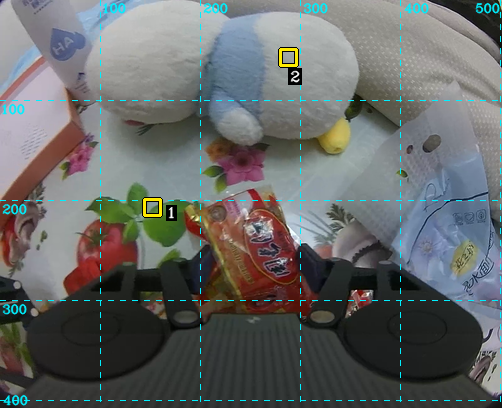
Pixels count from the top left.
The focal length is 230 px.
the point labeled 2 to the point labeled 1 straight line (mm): 155
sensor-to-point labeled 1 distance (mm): 182
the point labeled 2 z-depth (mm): 132
